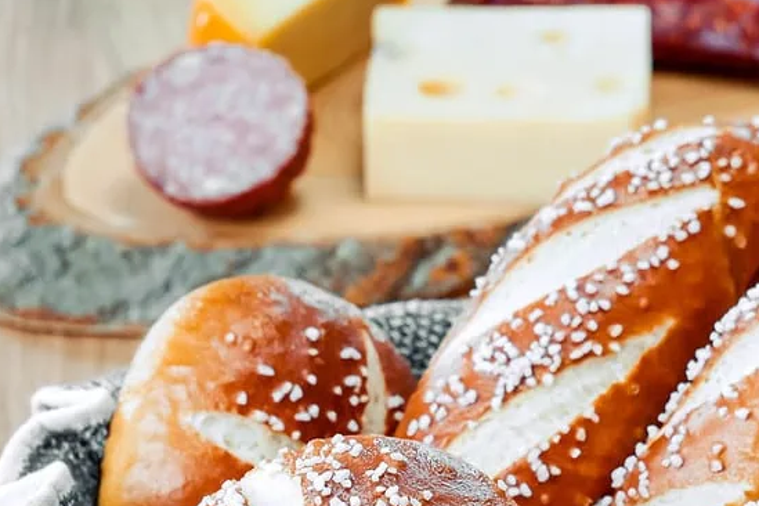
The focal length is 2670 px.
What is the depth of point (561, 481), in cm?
67.3
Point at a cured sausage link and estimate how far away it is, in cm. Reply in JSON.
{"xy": [745, 33], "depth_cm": 93.2}
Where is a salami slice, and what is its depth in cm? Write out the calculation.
Position in the image: (220, 129)
Edges: (129, 126), (310, 132)
Size in pixels = √((310 − 129)² + (132 − 126)²) = 181 px
True size ≈ 6.0 cm
Depth = focal length × true size ÷ size in pixels = 2670 × 6.0 ÷ 181 = 88.5 cm
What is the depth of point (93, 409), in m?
0.678
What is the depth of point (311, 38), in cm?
94.1
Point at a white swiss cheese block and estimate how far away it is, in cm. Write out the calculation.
Position in the image: (498, 98)
Edges: (365, 130), (650, 62)
Size in pixels = √((650 − 365)² + (130 − 62)²) = 293 px
True size ≈ 9.8 cm
Depth = focal length × true size ÷ size in pixels = 2670 × 9.8 ÷ 293 = 89.3 cm
